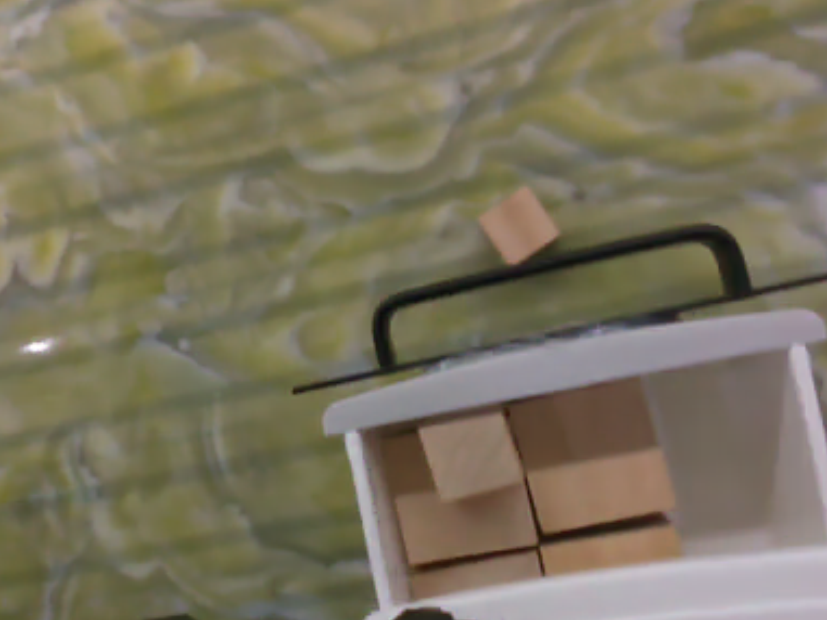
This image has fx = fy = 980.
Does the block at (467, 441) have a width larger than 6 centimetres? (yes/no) no
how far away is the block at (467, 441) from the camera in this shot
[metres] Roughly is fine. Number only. 0.34
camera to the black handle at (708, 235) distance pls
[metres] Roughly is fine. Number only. 0.35
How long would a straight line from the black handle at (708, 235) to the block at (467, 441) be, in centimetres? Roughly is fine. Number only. 11
